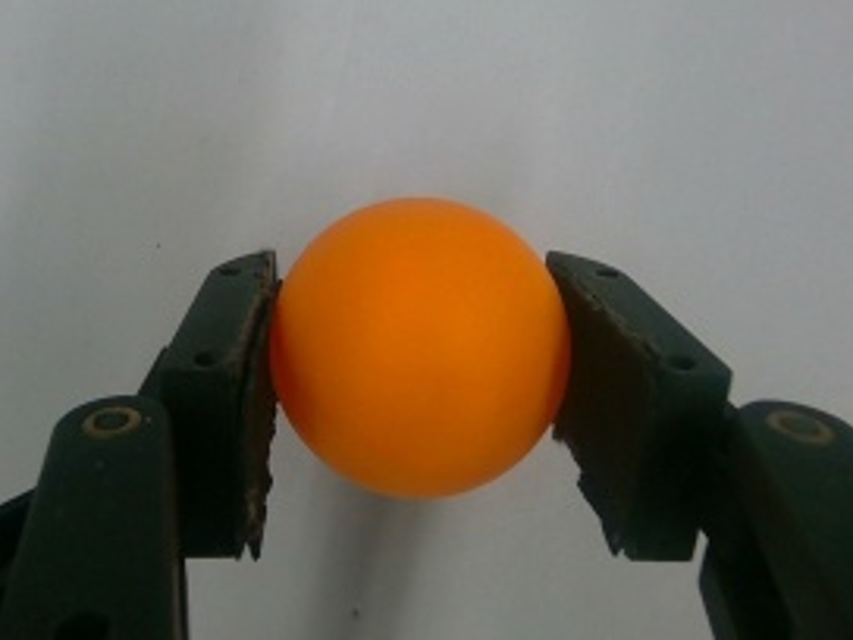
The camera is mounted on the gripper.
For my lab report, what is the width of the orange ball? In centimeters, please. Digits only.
3.6
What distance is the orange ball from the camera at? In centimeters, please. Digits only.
7.4
